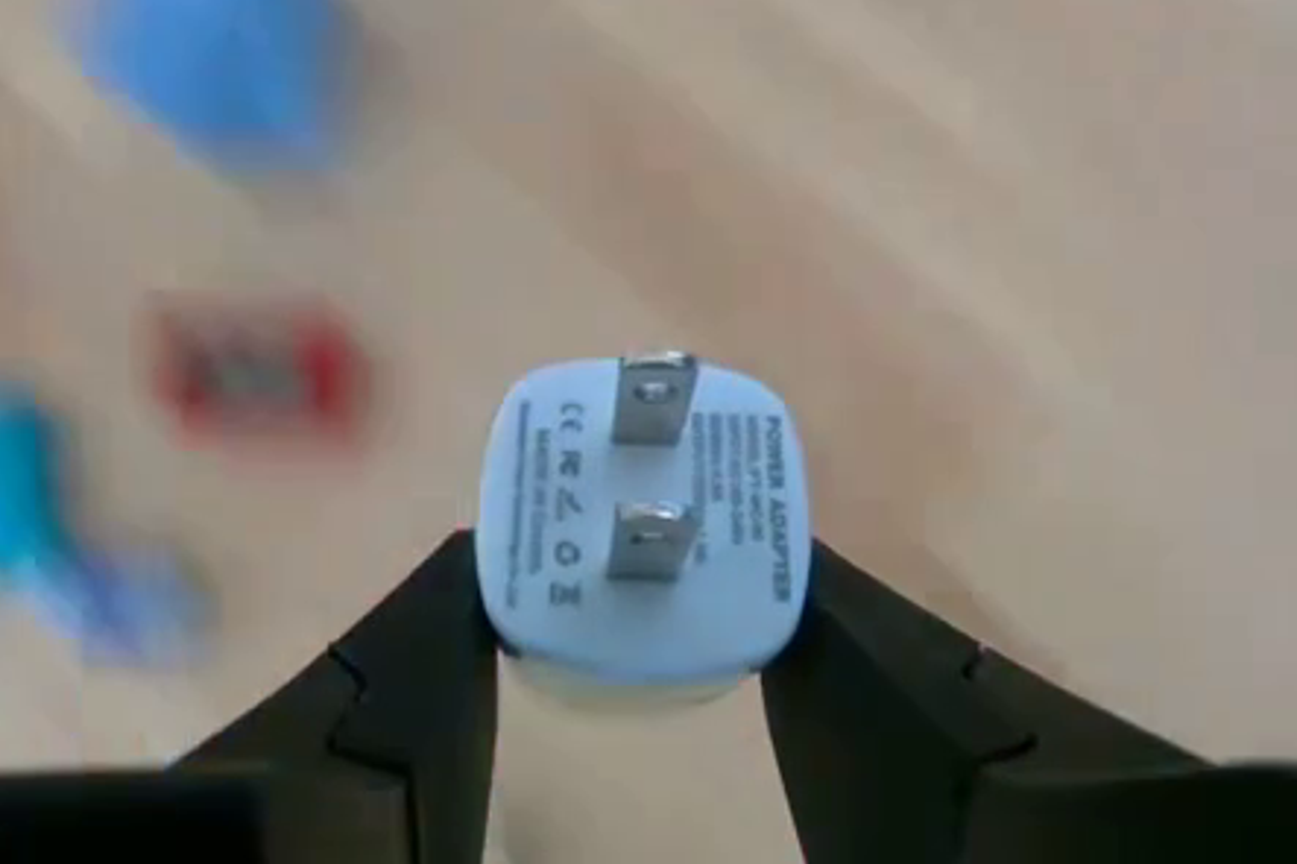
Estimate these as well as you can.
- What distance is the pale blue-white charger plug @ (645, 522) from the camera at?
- About 7.9cm
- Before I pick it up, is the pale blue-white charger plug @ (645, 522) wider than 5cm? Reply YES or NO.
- NO
